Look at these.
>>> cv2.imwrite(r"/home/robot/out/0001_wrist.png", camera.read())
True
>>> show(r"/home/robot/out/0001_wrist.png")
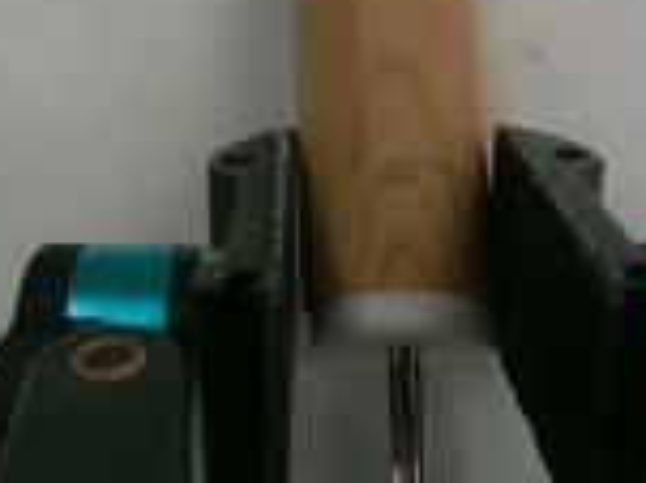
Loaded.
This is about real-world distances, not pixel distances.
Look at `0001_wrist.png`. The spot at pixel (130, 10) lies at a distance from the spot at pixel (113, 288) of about 58 mm.
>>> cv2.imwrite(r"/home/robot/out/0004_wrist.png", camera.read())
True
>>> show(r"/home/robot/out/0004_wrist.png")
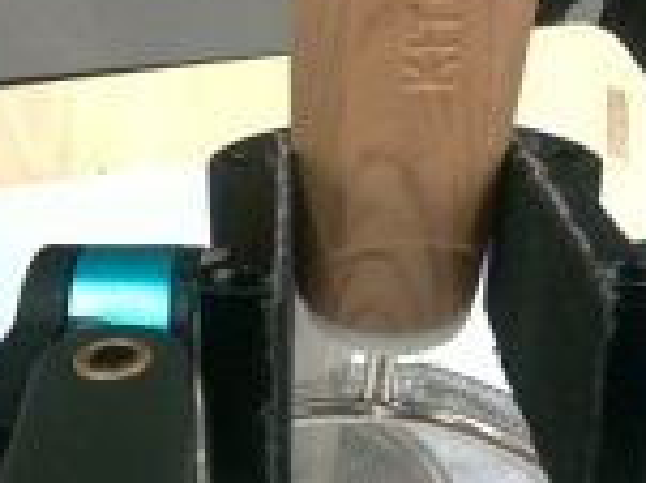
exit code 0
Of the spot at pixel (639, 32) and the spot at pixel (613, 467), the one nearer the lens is the spot at pixel (613, 467).
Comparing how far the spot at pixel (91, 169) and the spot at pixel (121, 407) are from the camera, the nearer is the spot at pixel (121, 407).
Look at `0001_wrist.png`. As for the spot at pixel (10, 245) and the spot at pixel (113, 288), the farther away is the spot at pixel (10, 245).
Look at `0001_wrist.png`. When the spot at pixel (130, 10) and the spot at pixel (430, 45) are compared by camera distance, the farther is the spot at pixel (130, 10).
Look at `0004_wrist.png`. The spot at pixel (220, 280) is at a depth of 78 mm.
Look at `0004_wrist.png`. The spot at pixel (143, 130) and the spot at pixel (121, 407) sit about 484 mm from each other.
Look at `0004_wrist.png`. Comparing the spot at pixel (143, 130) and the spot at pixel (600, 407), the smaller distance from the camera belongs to the spot at pixel (600, 407).
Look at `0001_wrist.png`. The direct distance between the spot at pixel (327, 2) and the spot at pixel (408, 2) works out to 9 mm.
